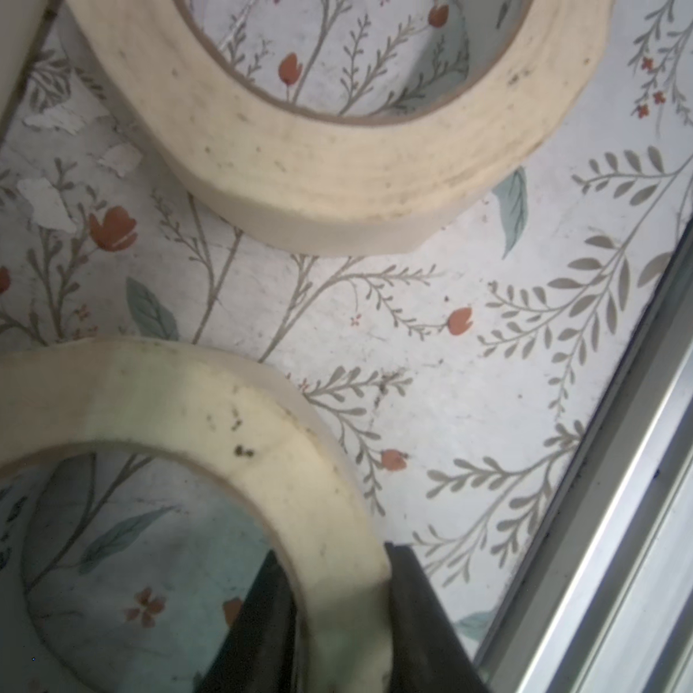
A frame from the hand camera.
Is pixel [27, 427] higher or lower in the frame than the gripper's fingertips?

Pixel [27, 427] is higher in the frame.

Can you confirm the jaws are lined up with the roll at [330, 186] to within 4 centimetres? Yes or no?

No

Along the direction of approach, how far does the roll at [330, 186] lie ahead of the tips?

It's 26 millimetres.

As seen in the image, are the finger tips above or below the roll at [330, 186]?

The finger tips appear below the roll at [330, 186] in the image.

